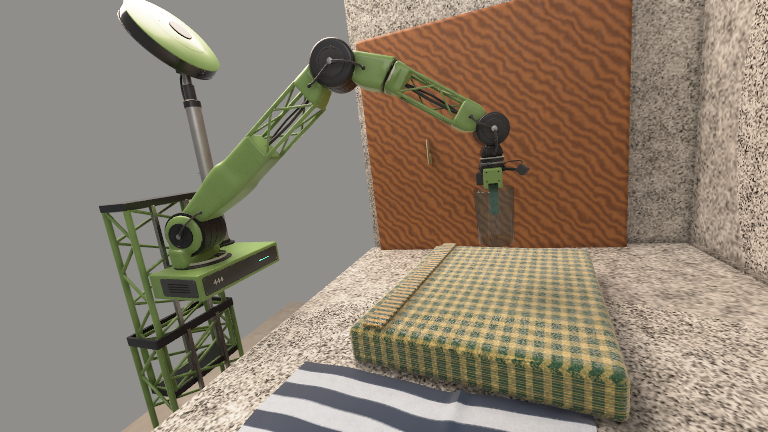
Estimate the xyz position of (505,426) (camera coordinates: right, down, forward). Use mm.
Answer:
(223, 387, 582)

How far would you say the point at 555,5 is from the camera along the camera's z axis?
129.3 centimetres

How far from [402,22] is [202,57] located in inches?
36.68

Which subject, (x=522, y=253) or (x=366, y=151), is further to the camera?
(x=366, y=151)

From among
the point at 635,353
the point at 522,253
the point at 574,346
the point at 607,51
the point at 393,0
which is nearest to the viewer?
the point at 574,346

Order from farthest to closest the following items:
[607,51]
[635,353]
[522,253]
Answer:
[607,51] > [522,253] > [635,353]

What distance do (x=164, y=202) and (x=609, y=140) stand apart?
1.72 metres

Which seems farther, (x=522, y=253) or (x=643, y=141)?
(x=643, y=141)

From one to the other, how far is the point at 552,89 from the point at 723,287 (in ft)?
2.99

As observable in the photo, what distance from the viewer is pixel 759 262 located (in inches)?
39.31

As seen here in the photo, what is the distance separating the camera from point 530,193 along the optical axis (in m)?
1.47

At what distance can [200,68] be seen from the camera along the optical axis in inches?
44.41

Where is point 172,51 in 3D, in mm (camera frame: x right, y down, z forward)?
(-700, -545, 1047)

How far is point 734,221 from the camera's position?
3.598ft

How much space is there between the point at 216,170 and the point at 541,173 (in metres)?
1.31

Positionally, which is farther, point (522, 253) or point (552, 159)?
point (552, 159)

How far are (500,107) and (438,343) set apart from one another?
3.768 ft

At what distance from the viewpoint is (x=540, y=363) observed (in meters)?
0.60

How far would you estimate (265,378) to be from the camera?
2.621 ft

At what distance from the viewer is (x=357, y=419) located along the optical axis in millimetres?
637

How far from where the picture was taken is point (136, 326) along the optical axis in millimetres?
1044

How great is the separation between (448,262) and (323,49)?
0.81 metres

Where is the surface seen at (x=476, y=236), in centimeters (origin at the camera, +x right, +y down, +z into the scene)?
(46.7, 10.3, 159.7)
